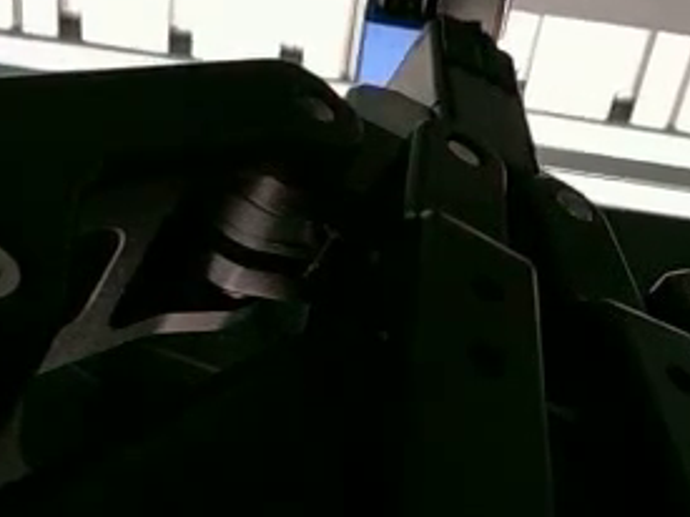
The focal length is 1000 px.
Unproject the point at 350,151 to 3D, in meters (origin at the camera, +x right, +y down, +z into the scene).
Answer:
(0.001, -0.012, 0.113)

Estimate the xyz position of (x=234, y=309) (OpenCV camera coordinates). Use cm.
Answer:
(-1.2, 0.6, 11.5)

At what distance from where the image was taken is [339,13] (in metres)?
0.34

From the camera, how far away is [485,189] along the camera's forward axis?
11.5 centimetres

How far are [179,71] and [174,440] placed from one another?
0.05 m

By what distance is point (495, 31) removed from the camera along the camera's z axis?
0.17m

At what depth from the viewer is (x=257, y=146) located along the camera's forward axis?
4.14 inches

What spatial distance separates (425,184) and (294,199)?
0.01 m

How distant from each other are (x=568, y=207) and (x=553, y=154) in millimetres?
251

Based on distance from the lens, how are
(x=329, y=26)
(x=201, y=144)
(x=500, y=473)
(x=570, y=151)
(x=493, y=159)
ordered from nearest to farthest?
(x=500, y=473)
(x=201, y=144)
(x=493, y=159)
(x=329, y=26)
(x=570, y=151)

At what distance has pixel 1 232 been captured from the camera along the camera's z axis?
0.260ft

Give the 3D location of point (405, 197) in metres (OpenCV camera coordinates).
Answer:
(0.007, -0.007, 0.107)

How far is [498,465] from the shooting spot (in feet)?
0.25

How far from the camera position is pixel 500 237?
0.356ft

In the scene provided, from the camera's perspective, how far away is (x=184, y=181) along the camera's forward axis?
103 mm

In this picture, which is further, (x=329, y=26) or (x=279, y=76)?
(x=329, y=26)

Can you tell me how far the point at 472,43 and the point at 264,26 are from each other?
8.05 inches

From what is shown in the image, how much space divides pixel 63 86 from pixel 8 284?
3.0cm

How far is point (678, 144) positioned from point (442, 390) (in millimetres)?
304

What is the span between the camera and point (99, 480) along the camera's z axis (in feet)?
0.24

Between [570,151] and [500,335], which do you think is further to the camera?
[570,151]

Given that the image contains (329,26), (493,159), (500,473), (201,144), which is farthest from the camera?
(329,26)
